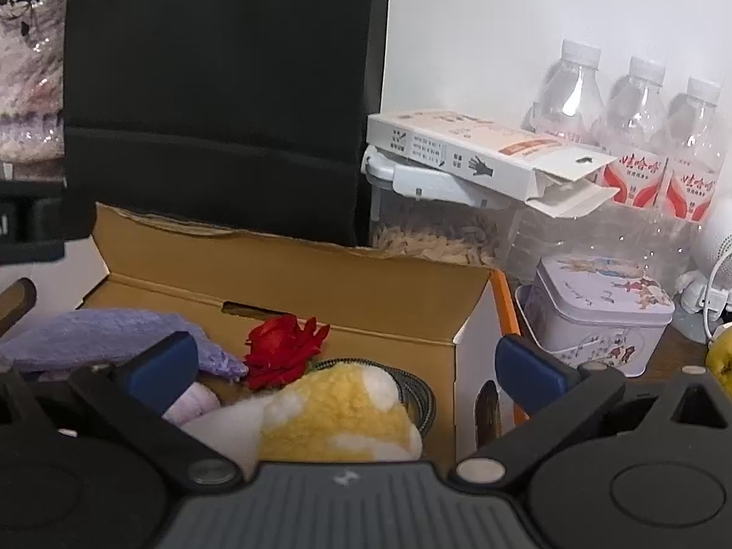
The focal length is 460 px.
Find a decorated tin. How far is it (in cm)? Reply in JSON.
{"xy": [600, 308], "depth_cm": 27.4}
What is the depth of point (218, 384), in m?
0.257
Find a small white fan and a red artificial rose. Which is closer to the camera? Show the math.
Small white fan: at (730, 246), depth ≈ 29.8 cm
Red artificial rose: at (286, 348), depth ≈ 26.0 cm
Depths: 26.0 < 29.8
Answer: red artificial rose
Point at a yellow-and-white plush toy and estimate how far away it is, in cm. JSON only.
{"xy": [341, 419], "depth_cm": 15.2}
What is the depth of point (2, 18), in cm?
27.8
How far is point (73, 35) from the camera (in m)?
0.294
